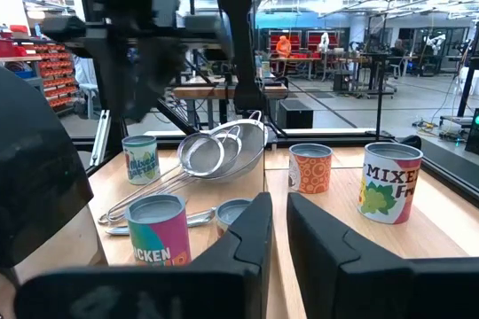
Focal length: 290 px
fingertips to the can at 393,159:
26 centimetres
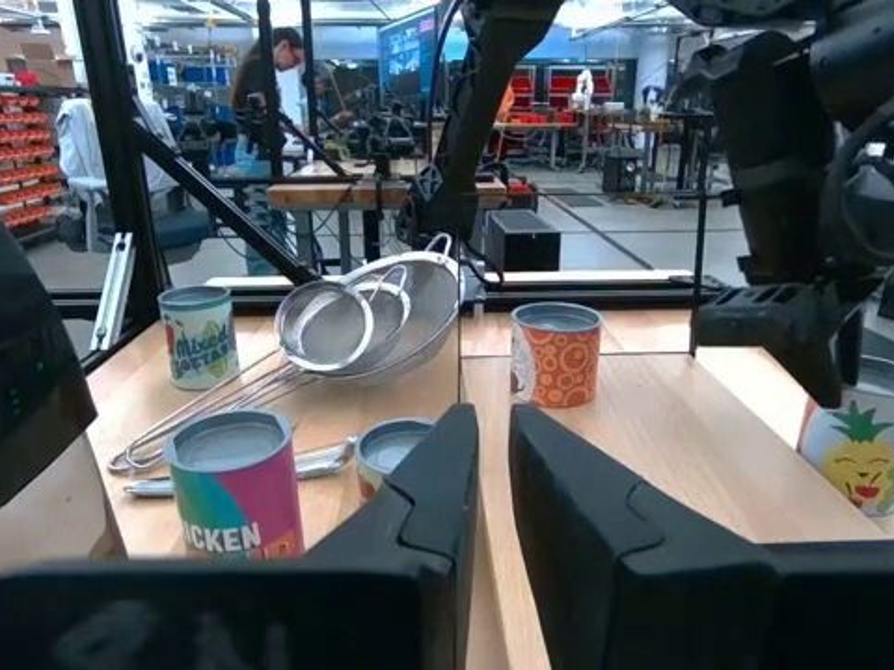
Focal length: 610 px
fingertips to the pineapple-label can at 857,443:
36 centimetres
